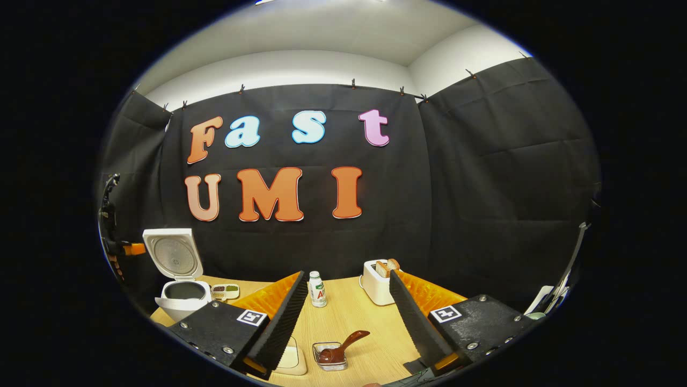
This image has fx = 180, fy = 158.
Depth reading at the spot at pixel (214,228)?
0.770 meters
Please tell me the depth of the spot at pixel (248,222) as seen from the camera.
0.812 meters
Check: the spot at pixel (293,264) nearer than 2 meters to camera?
Yes
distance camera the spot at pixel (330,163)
0.885 meters
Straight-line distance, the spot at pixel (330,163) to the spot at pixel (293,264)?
0.667 meters
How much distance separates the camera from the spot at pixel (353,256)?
0.929 meters
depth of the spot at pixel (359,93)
0.897 meters
